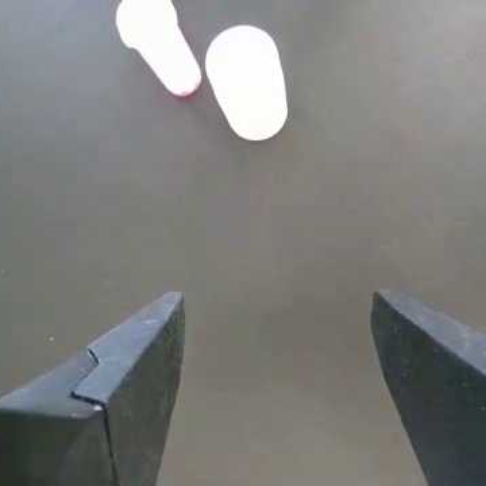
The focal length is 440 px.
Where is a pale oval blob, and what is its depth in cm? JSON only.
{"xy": [242, 60], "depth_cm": 18.6}
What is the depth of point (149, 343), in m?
0.08
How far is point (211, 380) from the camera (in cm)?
23.3
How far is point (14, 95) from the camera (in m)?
0.27
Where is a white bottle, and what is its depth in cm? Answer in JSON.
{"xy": [170, 58], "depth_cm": 21.8}
